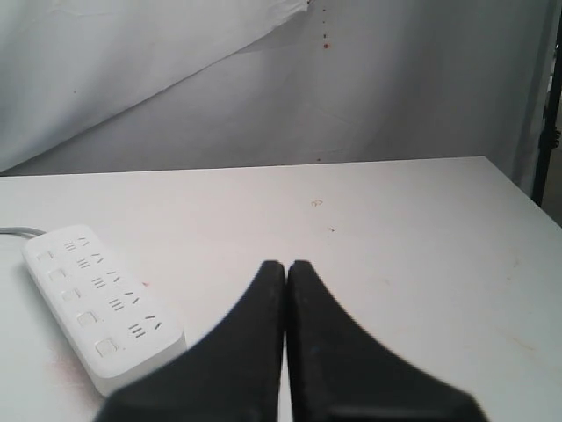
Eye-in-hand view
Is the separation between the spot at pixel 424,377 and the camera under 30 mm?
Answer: No.
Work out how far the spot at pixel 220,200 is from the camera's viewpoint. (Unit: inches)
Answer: Close to 23.8 in.
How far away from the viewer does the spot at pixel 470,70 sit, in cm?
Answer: I'd estimate 92.0 cm.
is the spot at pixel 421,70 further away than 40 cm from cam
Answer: Yes.
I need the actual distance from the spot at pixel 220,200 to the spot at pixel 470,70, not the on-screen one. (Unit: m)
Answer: Roughly 0.637 m in a straight line.
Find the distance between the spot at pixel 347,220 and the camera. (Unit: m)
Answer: It's 0.541 m away.
